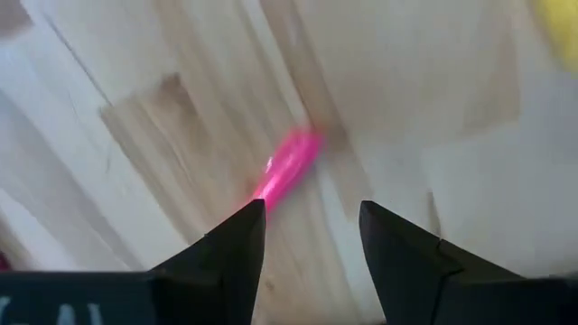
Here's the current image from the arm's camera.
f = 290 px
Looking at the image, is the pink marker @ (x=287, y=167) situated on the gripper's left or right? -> Left.
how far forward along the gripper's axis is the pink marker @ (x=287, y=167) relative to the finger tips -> Looks like 1.3in.
